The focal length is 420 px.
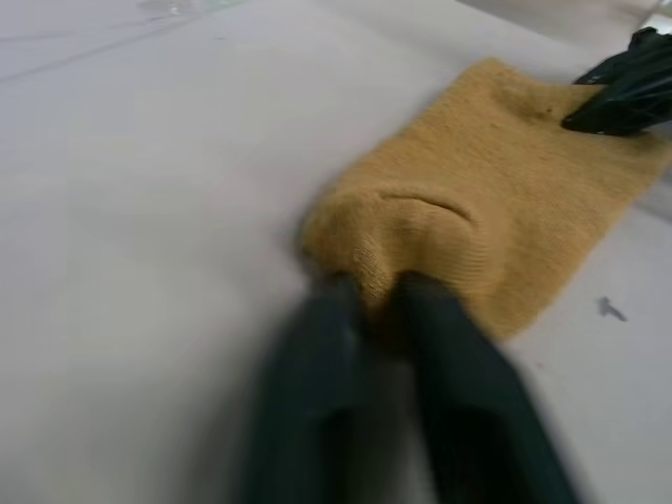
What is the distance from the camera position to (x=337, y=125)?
0.14 m

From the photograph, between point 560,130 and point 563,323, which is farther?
point 560,130

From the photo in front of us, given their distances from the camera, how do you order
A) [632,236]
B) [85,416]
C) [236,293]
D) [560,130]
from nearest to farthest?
[85,416] < [236,293] < [632,236] < [560,130]

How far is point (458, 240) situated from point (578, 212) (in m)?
0.06

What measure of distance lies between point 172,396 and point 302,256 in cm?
4.2

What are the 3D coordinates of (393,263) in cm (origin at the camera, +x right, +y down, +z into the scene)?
(1.3, 0.2, 9.7)

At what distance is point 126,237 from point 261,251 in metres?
0.03

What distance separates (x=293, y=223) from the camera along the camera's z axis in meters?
0.11

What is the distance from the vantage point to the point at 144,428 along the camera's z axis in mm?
70

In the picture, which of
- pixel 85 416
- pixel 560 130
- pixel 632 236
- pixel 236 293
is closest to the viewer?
pixel 85 416

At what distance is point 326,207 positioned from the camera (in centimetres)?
10.5

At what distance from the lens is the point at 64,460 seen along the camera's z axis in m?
0.07

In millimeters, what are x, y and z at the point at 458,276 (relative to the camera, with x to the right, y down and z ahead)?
(28, 5, 97)

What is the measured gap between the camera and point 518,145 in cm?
15.9

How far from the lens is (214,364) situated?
0.08 meters

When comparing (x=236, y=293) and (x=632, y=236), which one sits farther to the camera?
(x=632, y=236)

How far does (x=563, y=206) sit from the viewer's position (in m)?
0.13

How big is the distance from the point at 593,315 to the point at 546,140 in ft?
0.29

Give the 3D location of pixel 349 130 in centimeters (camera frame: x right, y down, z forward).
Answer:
(0.4, -4.3, 14.4)

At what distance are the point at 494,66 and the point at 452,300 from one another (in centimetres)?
15.8

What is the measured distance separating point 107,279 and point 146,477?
4.3 centimetres

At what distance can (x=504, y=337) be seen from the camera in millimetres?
95

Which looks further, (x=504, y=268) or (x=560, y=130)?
(x=560, y=130)
